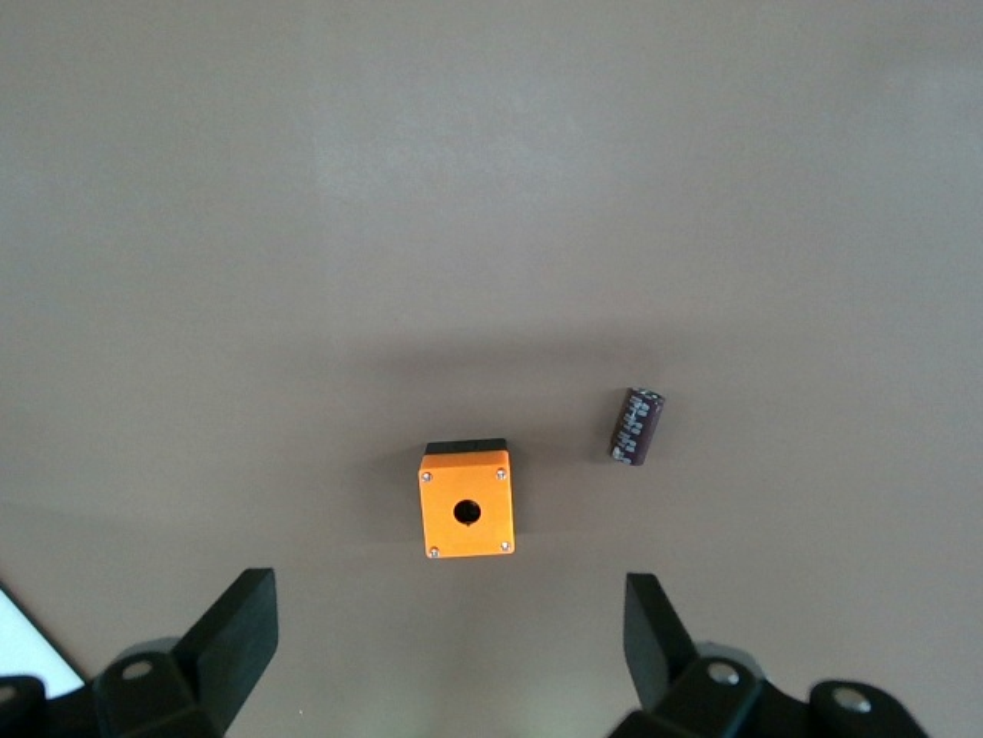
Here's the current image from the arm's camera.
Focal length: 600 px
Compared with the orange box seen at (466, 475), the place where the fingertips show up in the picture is lower.
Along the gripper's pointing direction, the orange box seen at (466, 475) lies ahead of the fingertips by 11.8 inches.
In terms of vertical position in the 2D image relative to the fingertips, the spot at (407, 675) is further down.
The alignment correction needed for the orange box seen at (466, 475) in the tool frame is 0.4 inches left and 2.3 inches down.
